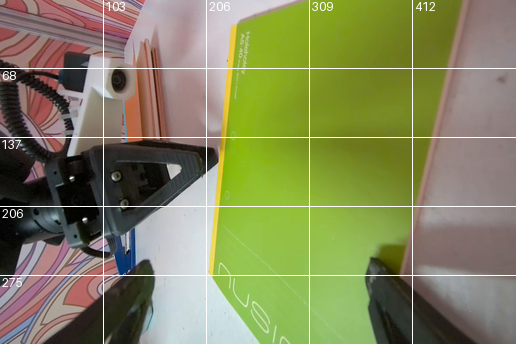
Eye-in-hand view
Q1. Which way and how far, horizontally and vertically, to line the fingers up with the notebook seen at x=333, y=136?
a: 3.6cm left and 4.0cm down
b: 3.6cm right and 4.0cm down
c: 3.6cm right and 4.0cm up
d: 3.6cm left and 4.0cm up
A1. c

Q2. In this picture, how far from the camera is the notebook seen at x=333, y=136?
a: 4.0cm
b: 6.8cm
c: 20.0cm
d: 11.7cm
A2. d

